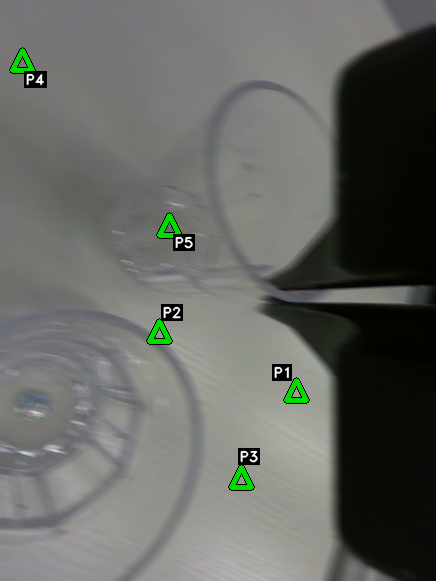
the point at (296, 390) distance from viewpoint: 265 mm
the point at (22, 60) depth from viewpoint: 184 mm
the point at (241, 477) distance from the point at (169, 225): 167 mm
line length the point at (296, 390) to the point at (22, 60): 266 mm
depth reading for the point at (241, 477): 230 mm
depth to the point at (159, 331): 210 mm
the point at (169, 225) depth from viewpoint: 212 mm
